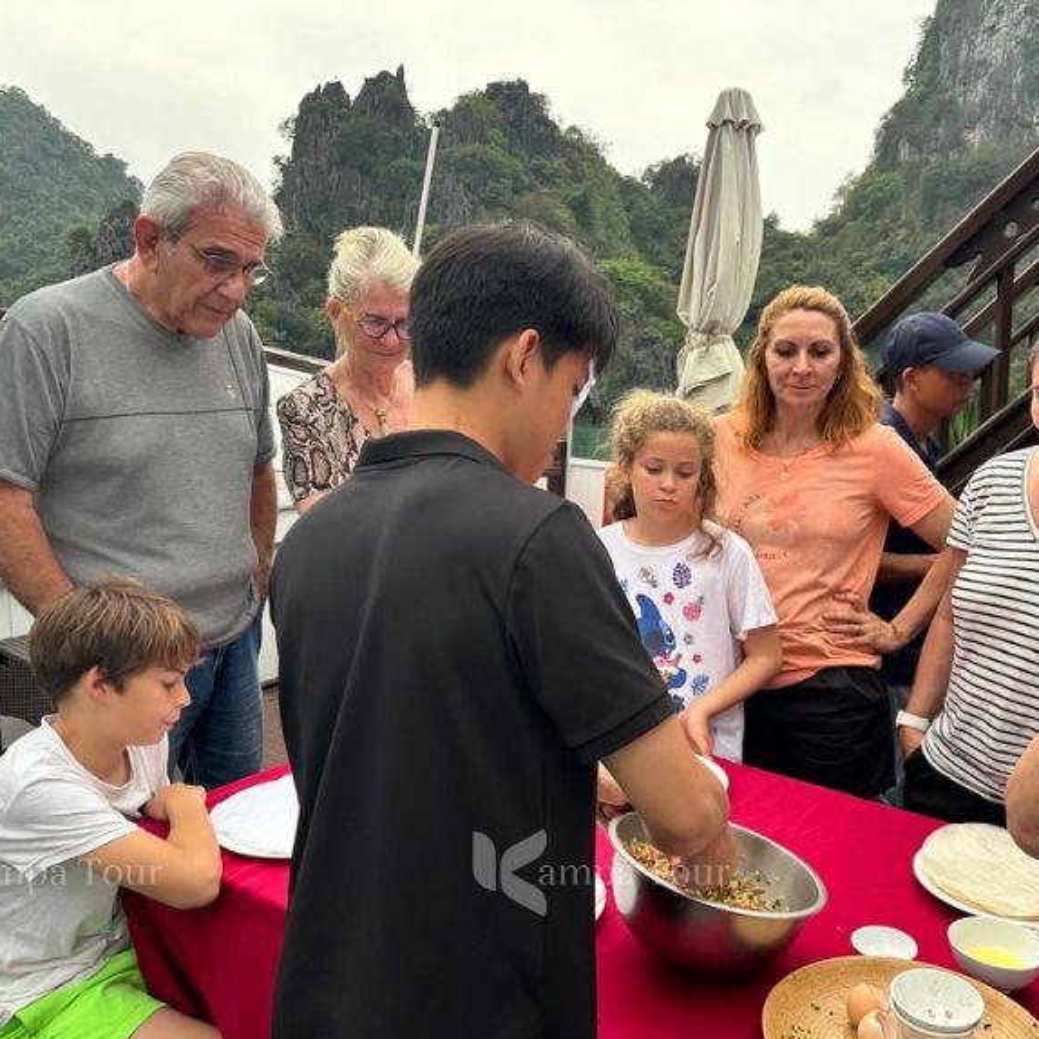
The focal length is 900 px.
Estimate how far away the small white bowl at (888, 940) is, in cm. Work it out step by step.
Edge pixels: (850, 938), (918, 945)
Actual span ≈ 9.4 cm
Span in the image = √((918 − 850)² + (945 − 938)²) = 68 px
Distance = focal length × actual span ÷ span in the image = 900 × 9.4 ÷ 68 = 124.4 cm
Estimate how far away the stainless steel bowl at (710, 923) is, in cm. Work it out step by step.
Edge pixels: (611, 895), (827, 895)
Actual span ≈ 26.0 cm
Span in the image = 827 − 611 = 216 px
Distance = focal length × actual span ÷ span in the image = 900 × 26.0 ÷ 216 = 108.3 cm
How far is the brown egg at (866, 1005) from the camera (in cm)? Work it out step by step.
Edge pixels: (854, 985), (854, 1027)
Actual span ≈ 4.9 cm
Span in the image = 1027 − 985 = 42 px
Distance = focal length × actual span ÷ span in the image = 900 × 4.9 ÷ 42 = 105.0 cm
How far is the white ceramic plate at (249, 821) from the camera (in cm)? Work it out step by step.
Edge pixels: (210, 816), (298, 816)
Actual span ≈ 15.3 cm
Span in the image = 298 − 210 = 88 px
Distance = focal length × actual span ÷ span in the image = 900 × 15.3 ÷ 88 = 156.5 cm
